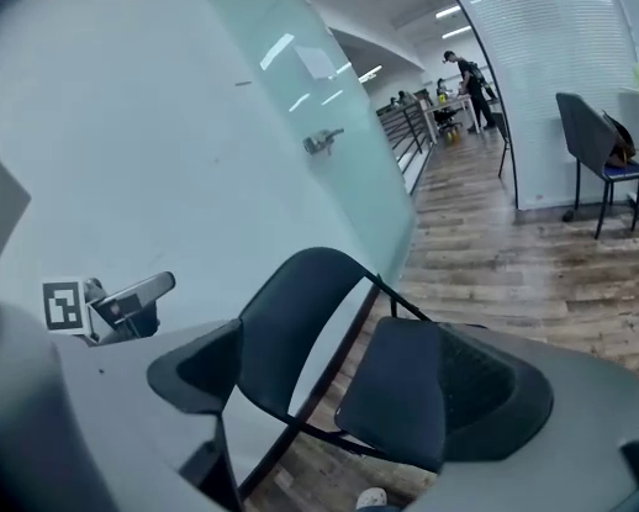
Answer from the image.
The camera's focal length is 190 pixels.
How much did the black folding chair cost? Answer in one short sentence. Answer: I can't tell the chair's price from a photo.
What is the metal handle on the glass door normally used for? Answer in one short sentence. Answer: It is used to open and close the door.
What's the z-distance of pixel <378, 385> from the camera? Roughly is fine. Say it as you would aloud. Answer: Fifty centimetres
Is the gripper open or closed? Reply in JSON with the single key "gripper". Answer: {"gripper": "open"}
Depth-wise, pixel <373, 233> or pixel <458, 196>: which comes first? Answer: Pixel <373, 233>
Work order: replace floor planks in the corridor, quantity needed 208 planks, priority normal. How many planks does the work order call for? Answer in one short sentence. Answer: The work order calls for 208 planks.
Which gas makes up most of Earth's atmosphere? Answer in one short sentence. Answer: Nitrogen makes up most of Earth's atmosphere.
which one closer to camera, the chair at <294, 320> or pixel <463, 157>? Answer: The chair at <294, 320>
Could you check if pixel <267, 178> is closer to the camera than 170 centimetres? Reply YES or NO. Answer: YES
